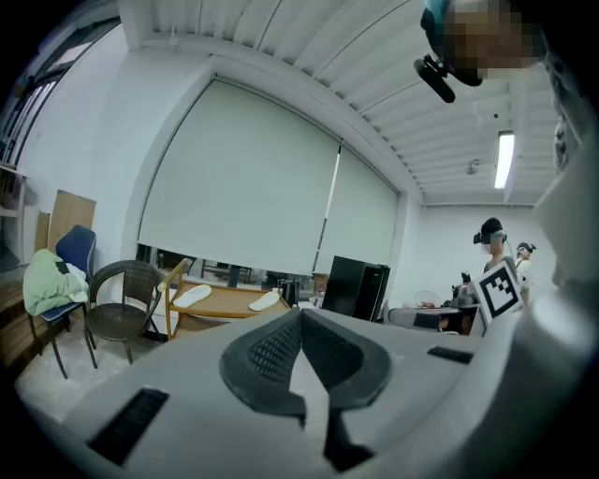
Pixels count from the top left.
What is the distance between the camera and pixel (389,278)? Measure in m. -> 2.484 m.
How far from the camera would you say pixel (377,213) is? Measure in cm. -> 227.7 cm.
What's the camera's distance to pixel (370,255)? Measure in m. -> 2.211 m.
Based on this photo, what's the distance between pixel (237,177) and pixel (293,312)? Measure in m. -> 1.367 m.
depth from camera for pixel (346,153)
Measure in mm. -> 1843 mm.
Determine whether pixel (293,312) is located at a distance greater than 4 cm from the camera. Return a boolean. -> True
